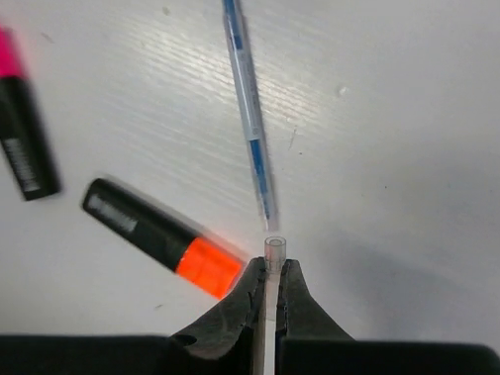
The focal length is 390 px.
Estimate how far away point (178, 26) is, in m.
0.218
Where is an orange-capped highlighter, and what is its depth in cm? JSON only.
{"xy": [164, 238], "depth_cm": 22.8}
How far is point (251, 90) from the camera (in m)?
0.217
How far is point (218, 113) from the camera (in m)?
0.224
